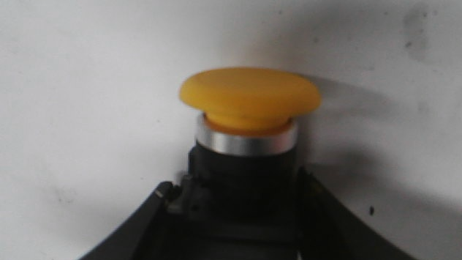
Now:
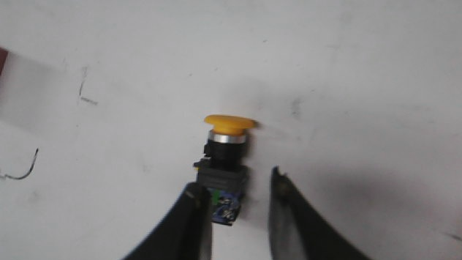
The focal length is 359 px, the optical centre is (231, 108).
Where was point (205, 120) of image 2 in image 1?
[184, 95]
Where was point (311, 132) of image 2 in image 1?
[456, 89]
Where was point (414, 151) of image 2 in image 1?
out of view
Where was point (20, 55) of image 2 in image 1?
out of view
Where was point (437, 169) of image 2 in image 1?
out of view
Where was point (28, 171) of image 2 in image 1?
out of view
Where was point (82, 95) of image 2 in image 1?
out of view
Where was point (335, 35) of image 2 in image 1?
out of view
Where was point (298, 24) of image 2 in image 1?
out of view
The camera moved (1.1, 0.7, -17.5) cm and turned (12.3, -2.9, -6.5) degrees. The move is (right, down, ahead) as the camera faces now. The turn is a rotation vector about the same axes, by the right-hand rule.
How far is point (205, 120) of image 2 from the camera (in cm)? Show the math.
Same point in image 1: (184, 95)
Lens distortion: small
Without the rotation = (184, 95) rotated by (-12.3, 2.9, 6.5) degrees = (199, 168)
Disparity in y = 168 - 120 = 48 px
Pixels from centre = 168 - 108 = 60 px
Depth = (focal length * move down - pixels from centre * move ahead) / disparity = (359 * 0.7 - 60 * (-17.5)) / 48 = (251.3 - (-1050)) / 48 = 1301.3 / 48 = 27.1 cm
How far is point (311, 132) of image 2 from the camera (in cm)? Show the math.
Same point in image 1: (456, 89)
Lens distortion: small
Without the rotation = (456, 89) rotated by (-12.3, 2.9, 6.5) degrees = (483, 195)
Disparity in x = 483 - 311 = 172 px
Pixels from centre = 483 - 231 = 252 px
Depth = (focal length * move right - pixels from centre * move ahead) / disparity = (359 * 1.1 - 252 * (-17.5)) / 172 = (394.9 - (-4410)) / 172 = 4804.9 / 172 = 27.9 cm
